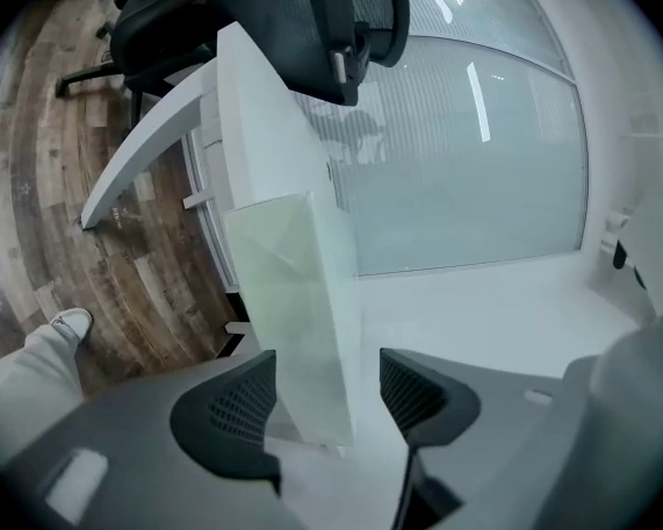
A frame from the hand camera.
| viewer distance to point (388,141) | 56.1 cm |
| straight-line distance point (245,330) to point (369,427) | 75.3 cm |
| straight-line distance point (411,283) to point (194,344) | 107.4 cm |
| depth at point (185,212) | 69.5 cm |
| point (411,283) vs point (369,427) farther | point (411,283) |
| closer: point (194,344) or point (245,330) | point (194,344) |
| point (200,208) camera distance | 74.2 cm |
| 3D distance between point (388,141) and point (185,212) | 95.3 cm |
